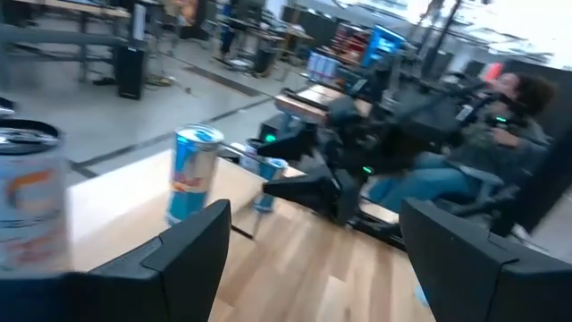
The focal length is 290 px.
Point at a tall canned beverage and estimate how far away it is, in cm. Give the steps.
Position in the image: (199, 139)
Edge pixels: (174, 173), (213, 177)
Apparent size = √((213 - 174)² + (177 - 173)²) = 39 px
Actual size ≈ 4.6 cm
Distance = focal length · actual size / apparent size = 290 · 4.6 / 39 = 34.2 cm
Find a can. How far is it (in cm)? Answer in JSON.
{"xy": [273, 168], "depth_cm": 66.4}
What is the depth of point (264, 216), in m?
0.714
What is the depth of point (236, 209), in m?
0.466
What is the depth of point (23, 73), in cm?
293.3
